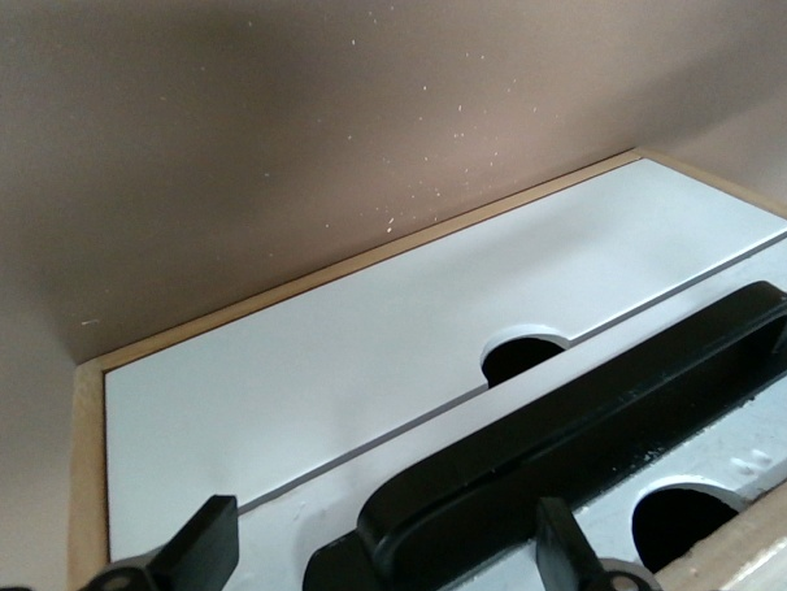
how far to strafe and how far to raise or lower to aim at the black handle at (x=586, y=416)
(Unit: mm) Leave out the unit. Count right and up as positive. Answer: 65, 29
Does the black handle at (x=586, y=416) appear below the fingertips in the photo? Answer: no
